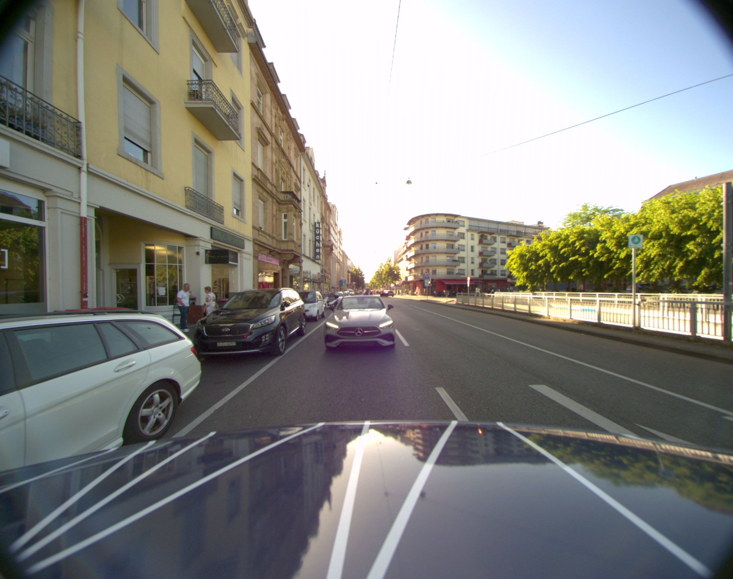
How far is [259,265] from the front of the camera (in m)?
16.1

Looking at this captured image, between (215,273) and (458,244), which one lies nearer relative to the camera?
(215,273)

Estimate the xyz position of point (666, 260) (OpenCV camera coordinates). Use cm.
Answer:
(1924, -203, 1661)

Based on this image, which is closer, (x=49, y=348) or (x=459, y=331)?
(x=49, y=348)

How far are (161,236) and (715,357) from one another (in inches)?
648

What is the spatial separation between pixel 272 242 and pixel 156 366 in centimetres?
1668

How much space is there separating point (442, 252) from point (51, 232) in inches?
2243

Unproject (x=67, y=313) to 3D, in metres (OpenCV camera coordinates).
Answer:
(-6.82, 0.47, 5.84)

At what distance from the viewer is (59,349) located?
2.24m

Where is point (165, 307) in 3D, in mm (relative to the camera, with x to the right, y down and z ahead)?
(-9069, 659, 11546)

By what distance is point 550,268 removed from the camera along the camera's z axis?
25971mm

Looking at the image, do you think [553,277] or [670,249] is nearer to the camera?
[670,249]

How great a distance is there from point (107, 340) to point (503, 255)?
73.2 metres

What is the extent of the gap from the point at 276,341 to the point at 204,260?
274 inches

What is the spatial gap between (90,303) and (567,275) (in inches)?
1265

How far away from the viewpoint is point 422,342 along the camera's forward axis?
7.95 metres

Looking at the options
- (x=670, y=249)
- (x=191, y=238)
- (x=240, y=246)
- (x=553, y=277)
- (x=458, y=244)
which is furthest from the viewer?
(x=458, y=244)

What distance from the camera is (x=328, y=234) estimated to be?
150 ft

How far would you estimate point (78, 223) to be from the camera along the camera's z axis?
19.6 feet

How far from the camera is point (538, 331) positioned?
394 inches

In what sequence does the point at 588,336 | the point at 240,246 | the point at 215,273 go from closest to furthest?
the point at 588,336
the point at 240,246
the point at 215,273

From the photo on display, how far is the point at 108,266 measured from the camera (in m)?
9.36

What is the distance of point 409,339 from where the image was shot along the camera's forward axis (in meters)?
8.47
